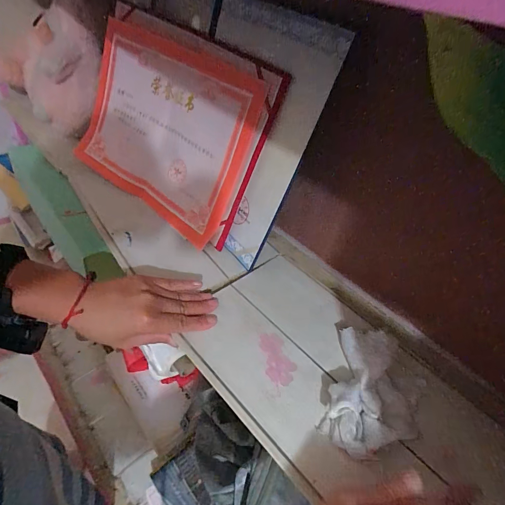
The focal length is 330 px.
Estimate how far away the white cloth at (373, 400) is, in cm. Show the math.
Endpoints: (367, 330), (367, 458)
Real span ≈ 13.1 cm
Span in the image = 458 - 330 = 128 px
Distance from the camera = focal length * real span / span in the image = 330 * 13.1 / 128 = 33.8 cm
